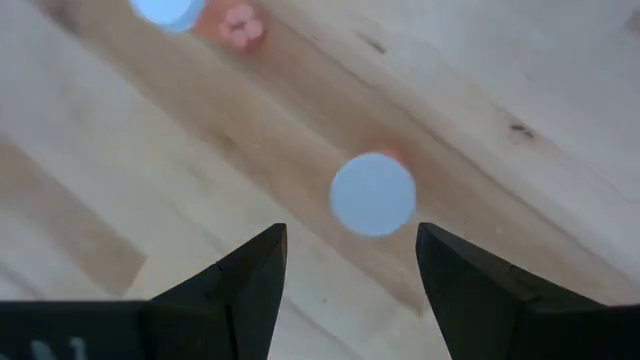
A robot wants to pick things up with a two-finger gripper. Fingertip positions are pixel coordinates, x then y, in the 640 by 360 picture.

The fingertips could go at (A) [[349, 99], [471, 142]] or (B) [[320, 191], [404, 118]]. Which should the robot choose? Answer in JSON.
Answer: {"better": "B", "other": "slips"}

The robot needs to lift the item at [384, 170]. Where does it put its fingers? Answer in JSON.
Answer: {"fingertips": [[326, 155], [438, 205]]}

